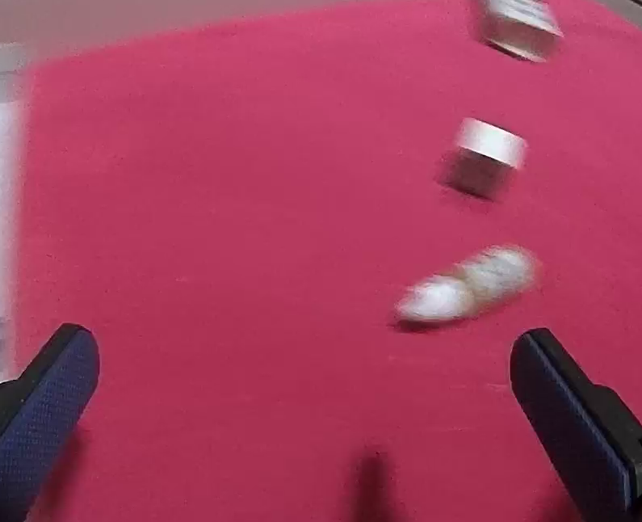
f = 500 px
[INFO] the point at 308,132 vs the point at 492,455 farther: the point at 308,132
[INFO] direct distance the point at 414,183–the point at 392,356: 10.0 centimetres
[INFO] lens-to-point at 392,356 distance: 18.9 centimetres
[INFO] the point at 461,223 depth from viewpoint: 23.6 centimetres
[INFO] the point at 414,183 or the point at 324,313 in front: the point at 324,313
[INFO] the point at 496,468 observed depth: 16.3 centimetres
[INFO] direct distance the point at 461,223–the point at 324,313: 8.6 centimetres
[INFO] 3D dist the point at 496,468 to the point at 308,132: 19.5 centimetres
